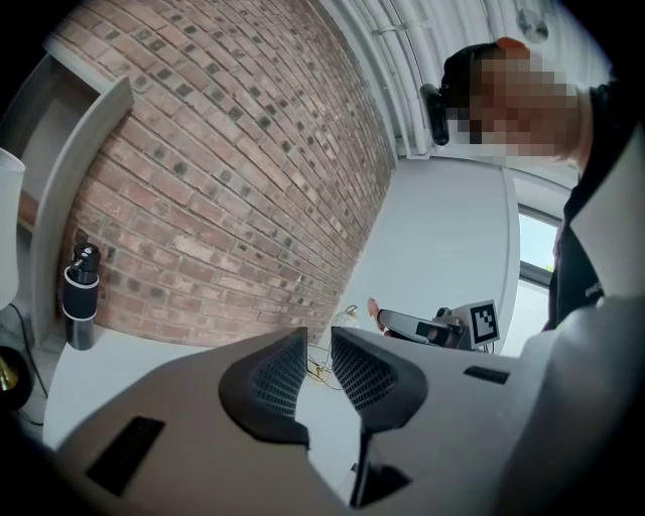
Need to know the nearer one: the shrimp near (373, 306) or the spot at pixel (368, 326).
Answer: I'd say the shrimp near (373, 306).
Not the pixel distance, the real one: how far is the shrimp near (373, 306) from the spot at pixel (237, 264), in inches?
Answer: ~18.1 in
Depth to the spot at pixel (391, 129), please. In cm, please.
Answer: Close to 111.5 cm.
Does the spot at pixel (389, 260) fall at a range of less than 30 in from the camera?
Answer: Nope.
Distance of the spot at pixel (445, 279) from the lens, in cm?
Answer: Estimated at 89.5 cm.
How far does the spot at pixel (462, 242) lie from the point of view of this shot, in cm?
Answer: About 91.7 cm from the camera.
